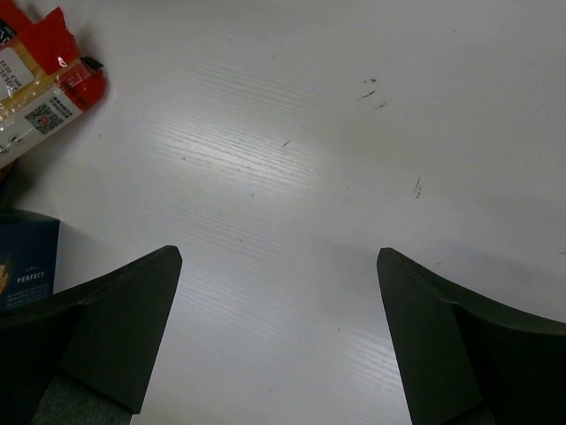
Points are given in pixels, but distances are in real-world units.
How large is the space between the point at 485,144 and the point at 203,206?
245 millimetres

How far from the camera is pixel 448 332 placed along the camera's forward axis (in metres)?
0.081

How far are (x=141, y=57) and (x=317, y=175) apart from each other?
0.208 meters

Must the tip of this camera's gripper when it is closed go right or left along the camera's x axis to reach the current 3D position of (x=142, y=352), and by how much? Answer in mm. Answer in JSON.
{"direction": "left", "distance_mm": 44}

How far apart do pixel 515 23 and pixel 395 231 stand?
0.183 metres

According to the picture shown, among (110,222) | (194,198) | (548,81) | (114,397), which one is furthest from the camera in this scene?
(110,222)

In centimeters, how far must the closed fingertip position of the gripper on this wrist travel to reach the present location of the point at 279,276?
16.9

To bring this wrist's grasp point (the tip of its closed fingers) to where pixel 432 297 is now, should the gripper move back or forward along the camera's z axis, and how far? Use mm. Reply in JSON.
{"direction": "back", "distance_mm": 59}

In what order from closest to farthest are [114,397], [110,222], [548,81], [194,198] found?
[114,397] < [548,81] < [194,198] < [110,222]

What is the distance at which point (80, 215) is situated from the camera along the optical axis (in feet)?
1.175

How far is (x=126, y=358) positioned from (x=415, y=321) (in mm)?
89

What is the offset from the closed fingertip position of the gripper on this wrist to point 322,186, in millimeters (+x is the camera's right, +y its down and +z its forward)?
(33, -39, 151)

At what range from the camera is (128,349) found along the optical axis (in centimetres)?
10.7

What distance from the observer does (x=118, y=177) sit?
0.346 metres

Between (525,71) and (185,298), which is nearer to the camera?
(525,71)

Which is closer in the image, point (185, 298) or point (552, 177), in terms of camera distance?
point (552, 177)

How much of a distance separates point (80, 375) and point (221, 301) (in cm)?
24.8

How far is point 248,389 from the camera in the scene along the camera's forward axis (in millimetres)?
325

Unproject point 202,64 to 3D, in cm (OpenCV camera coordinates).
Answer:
(-8.3, -13.5, 32.1)

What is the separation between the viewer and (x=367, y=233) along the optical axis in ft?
0.962

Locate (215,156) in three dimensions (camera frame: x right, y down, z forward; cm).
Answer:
(-7.0, -5.0, 32.1)

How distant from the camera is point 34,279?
349 mm

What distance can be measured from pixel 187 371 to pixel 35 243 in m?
0.199

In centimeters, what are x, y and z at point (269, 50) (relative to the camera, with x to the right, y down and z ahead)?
(-1.9, -14.1, 30.6)

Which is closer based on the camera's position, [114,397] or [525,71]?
[114,397]

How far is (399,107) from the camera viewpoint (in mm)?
283

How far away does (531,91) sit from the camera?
0.261m
